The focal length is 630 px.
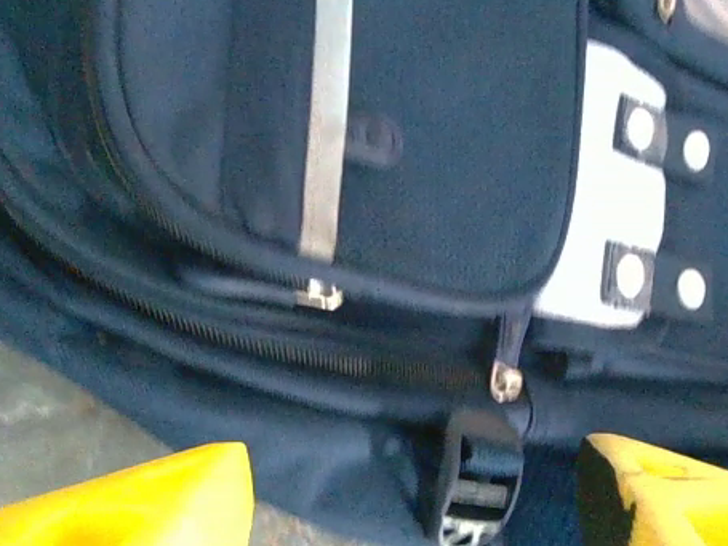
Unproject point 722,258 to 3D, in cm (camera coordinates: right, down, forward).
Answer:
(15.5, -0.6, 26.2)

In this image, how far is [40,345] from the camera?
0.493 feet

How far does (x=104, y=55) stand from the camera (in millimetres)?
136

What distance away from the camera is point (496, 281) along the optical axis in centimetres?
19.1

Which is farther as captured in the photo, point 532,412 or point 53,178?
point 532,412

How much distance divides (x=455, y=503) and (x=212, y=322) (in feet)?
0.279

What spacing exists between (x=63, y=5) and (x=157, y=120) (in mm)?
33

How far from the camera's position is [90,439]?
0.179m

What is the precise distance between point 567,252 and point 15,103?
17.3 cm

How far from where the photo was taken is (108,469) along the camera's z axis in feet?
0.591

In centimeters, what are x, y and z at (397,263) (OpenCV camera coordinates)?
(0.9, -0.3, 17.2)

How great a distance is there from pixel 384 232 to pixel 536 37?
96 millimetres

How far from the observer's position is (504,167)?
0.646 ft

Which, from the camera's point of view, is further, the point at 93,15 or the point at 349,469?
the point at 349,469

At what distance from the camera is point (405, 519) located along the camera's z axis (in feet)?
0.595

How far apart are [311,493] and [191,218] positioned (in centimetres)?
8.1

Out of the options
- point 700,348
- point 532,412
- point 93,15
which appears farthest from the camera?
point 700,348

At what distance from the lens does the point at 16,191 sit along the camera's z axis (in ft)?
0.457

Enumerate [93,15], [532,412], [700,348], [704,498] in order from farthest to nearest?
[700,348] → [532,412] → [93,15] → [704,498]

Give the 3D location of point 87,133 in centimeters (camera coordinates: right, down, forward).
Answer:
(-6.1, -3.1, 14.2)

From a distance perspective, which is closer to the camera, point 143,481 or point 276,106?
point 143,481

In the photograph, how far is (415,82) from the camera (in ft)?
0.595

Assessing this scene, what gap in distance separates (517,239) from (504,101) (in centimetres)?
4.5
